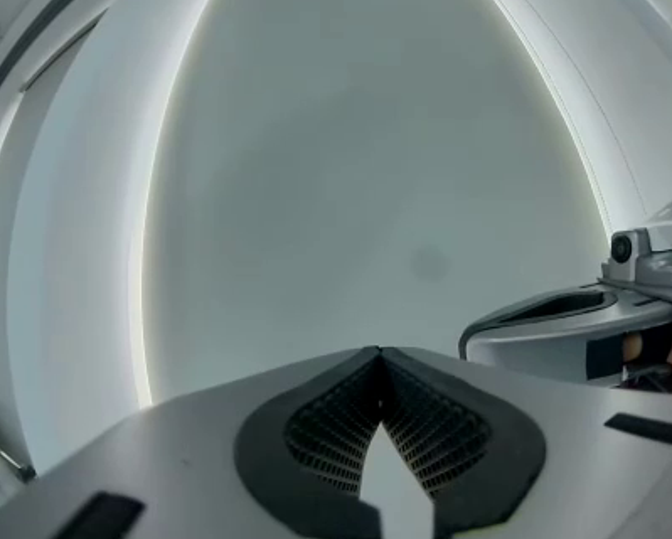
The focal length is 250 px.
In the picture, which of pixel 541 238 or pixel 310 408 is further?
pixel 541 238

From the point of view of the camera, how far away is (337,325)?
0.331 metres

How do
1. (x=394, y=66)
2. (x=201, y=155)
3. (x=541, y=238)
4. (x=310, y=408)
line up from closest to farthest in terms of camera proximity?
(x=310, y=408) < (x=541, y=238) < (x=394, y=66) < (x=201, y=155)

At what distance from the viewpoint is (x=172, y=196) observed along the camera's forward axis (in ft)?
1.343

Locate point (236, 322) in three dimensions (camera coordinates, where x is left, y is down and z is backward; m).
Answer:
(0.143, 0.078, -0.365)

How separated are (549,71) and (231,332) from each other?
667mm

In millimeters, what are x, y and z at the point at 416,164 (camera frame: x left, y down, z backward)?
(-109, -143, -314)

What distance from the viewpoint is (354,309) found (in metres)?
0.326

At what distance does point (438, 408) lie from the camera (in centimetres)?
7.5

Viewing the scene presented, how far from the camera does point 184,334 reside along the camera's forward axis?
0.386 m

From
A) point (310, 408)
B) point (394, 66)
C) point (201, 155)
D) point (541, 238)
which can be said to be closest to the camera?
point (310, 408)

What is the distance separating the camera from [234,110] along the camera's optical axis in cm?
39.6

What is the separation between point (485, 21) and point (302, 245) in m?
0.561

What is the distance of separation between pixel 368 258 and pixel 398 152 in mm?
156

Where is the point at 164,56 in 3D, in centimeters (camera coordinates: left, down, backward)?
(41.4, -45.6, -40.9)

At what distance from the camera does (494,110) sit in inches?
11.43

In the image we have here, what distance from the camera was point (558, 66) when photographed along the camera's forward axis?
233mm

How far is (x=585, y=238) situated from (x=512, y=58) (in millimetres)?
341

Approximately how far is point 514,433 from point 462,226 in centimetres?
29.0

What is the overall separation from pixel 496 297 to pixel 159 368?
0.529 meters

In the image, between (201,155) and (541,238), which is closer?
(541,238)

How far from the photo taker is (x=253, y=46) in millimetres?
407
